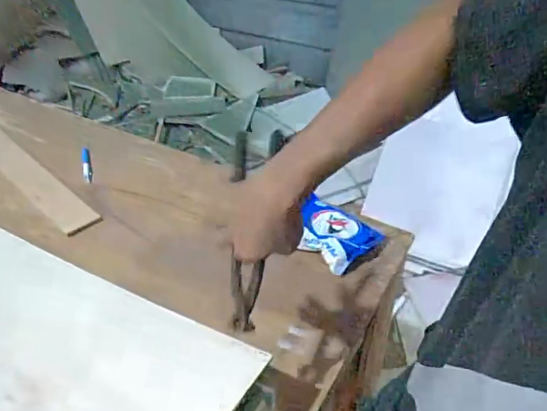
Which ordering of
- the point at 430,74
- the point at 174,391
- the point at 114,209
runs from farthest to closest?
the point at 114,209 > the point at 174,391 > the point at 430,74

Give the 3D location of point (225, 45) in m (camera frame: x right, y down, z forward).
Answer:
(-0.284, -0.950, 2.701)

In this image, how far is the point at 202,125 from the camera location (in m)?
2.652

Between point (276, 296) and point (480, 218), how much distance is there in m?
1.446

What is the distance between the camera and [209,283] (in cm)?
76.5

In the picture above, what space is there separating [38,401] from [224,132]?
7.389 ft

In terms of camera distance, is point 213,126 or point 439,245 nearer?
point 439,245

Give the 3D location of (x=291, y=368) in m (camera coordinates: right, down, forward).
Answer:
(0.025, 0.225, 0.631)

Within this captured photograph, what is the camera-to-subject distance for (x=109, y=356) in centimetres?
53.9

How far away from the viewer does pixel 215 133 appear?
104.25 inches

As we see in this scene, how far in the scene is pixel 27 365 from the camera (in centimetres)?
53.7

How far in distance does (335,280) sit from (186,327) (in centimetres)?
27.1

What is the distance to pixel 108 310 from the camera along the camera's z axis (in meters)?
0.586

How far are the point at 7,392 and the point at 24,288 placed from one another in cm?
17.1

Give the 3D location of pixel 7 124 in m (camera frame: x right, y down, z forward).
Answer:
(-0.669, -0.203, 1.147)

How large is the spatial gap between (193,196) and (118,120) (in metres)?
2.058

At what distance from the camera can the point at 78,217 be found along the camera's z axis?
0.855 meters

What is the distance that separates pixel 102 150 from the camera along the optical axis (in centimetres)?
105.1

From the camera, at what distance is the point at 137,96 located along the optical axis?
274.6 cm

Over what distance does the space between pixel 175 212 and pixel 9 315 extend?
1.136 feet

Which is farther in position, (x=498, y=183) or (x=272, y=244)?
(x=498, y=183)

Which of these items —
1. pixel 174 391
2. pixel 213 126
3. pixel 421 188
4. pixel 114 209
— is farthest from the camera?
pixel 213 126

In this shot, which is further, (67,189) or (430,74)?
(67,189)
